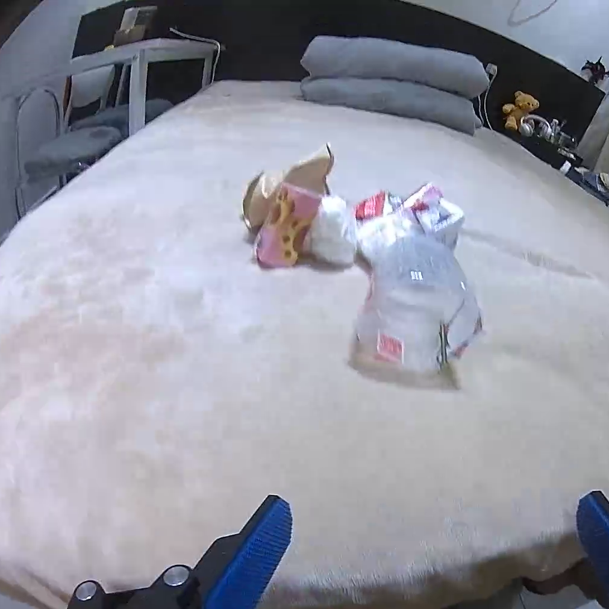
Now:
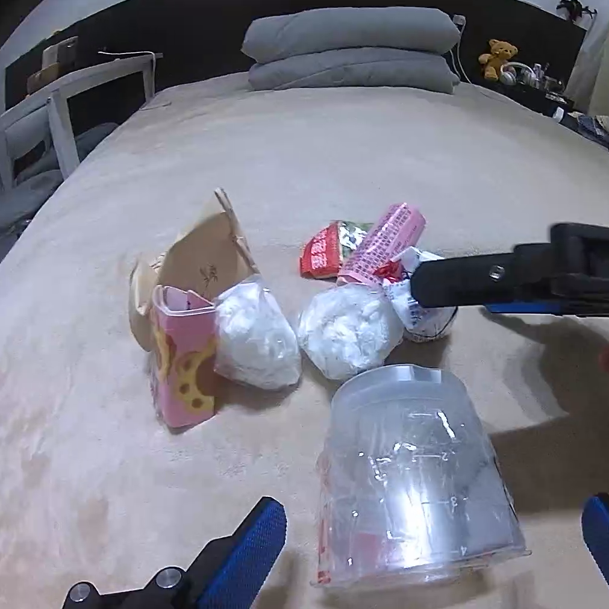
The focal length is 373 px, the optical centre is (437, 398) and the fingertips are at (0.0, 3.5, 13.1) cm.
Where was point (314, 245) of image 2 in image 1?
[367, 202]
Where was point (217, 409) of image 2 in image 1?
[296, 264]
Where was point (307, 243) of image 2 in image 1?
[361, 201]
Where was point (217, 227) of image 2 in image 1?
[322, 166]
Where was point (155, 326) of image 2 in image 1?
[280, 198]
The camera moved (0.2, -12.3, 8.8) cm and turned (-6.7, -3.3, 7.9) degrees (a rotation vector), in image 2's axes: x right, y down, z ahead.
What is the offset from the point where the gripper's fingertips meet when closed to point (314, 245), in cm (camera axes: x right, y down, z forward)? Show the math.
In image 1: (367, 202)
Lens distortion: too large to triangulate
Depth by eye ≈ 22.8 cm
Right of the camera ≈ -8.3 cm
Down from the camera ≈ -10.4 cm
From the fingertips = (right, down, depth) - fingertips = (-8.3, -10.4, 22.8) - (0.0, 3.5, 13.1) = (-8.3, -13.9, 9.7) cm
Is that point where the fingertips would close? no
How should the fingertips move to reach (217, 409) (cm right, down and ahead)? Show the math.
In image 1: (296, 264)
Lens distortion: too large to triangulate
Depth by eye ≈ 16.6 cm
Right of the camera ≈ -11.2 cm
Down from the camera ≈ 0.5 cm
From the fingertips = (right, down, depth) - fingertips = (-11.2, 0.5, 16.6) - (0.0, 3.5, 13.1) = (-11.2, -3.0, 3.5) cm
Is that point where the fingertips would close? no
